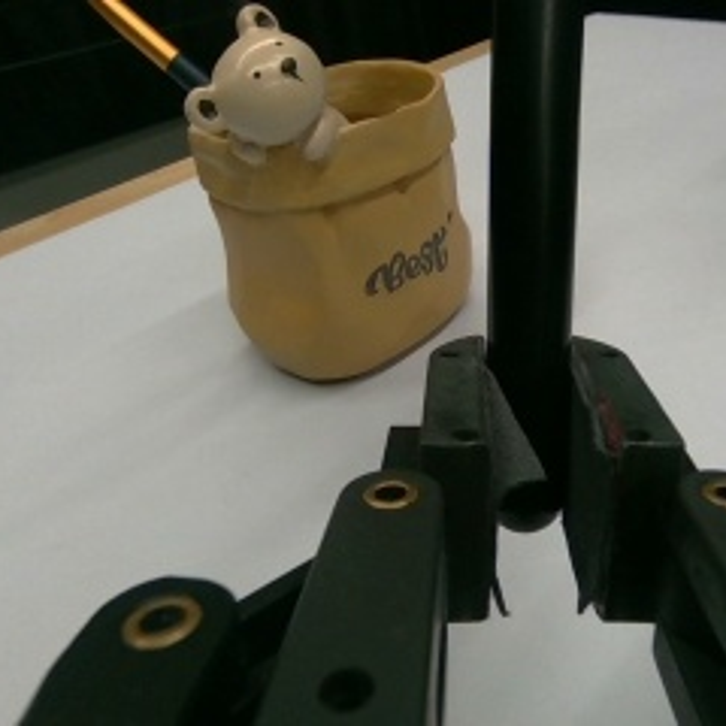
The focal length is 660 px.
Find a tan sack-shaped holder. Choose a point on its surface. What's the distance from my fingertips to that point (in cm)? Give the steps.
Where the fingertips would meet: pixel (513, 407), depth: about 11.4 cm
Tan sack-shaped holder: pixel (343, 225), depth: about 18.2 cm
Forward = object depth - fingertip depth = 18.2 - 11.4 = 6.8 cm
Right of the fingertips: about -4.1 cm
Down from the fingertips: about -4.6 cm
Distance = sqrt(forward^2 + right^2 + down^2) = sqrt(6.8^2 + (-4.1)^2 + (-4.6)^2) = 9.2 cm
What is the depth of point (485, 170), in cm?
33.8
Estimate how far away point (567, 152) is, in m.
0.078
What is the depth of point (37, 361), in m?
0.246
